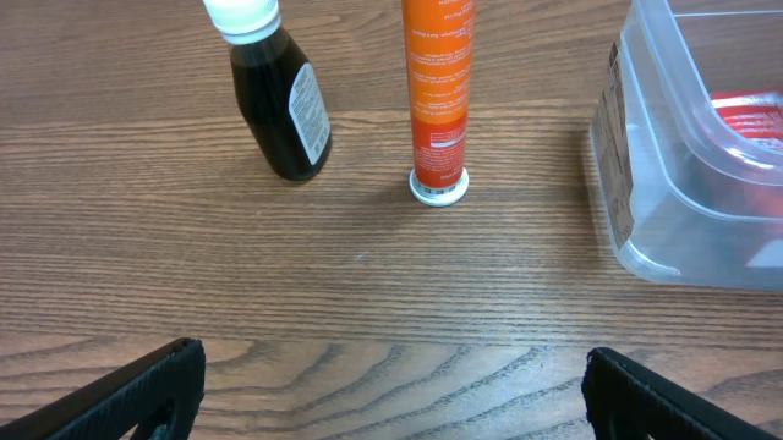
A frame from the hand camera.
### Reading across the image the way English is read, which one comes earlier, the orange tube or the white cap at (233, 23)?
the white cap

### From the camera's view, which way should the orange tube be slid if it is meant to get closer to the white cap at (233, 23) sideways: left or right?
left

